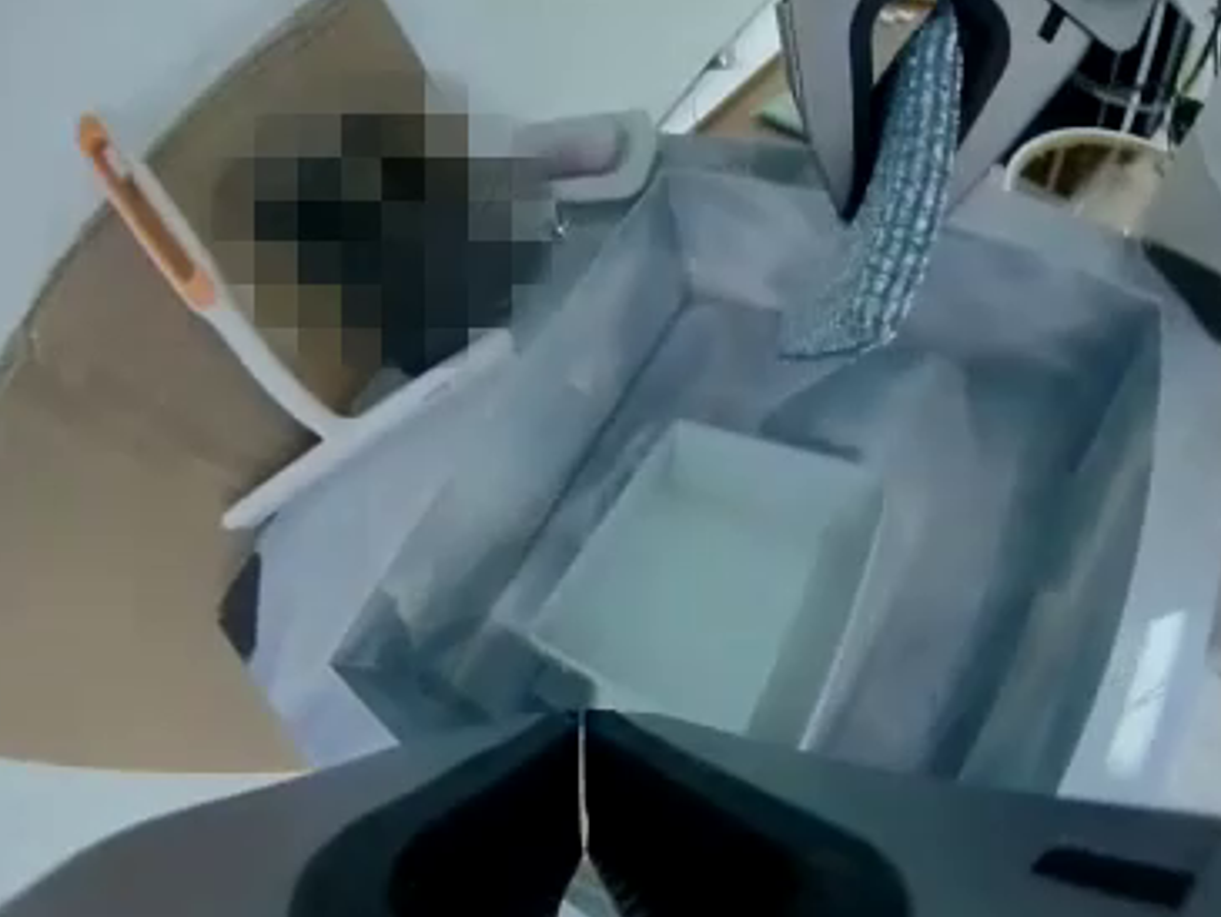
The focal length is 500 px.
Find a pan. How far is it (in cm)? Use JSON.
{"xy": [717, 590], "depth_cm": 30.7}
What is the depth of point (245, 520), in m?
0.33
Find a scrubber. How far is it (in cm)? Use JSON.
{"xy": [894, 199], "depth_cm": 12.7}
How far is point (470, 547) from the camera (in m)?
0.34
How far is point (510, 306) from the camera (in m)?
0.33
